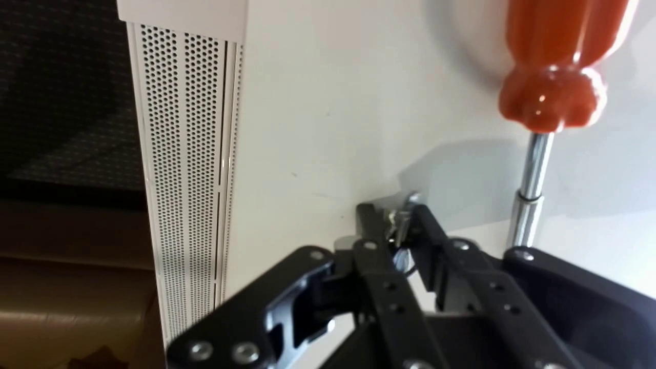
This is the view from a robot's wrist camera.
Query: Tell me how far into the scene the keys at (403,224) sits, measured from the camera. No need to be exact. Reply in plain English.
Result: That's 169 mm.
Query: Tell me how far into the scene the surface at (620,297) sits, measured from the camera. No need to be exact. Reply in plain English.
Result: That's 99 mm.
Query: Tell me how far into the scene the surface at (521,176) sits, measured from the camera. No need to be exact. Reply in plain English.
Result: That's 162 mm.
Query: Tell me how far into the scene the surface at (275,199) sits, measured from the camera. No need to be exact. Reply in plain English.
Result: That's 169 mm.
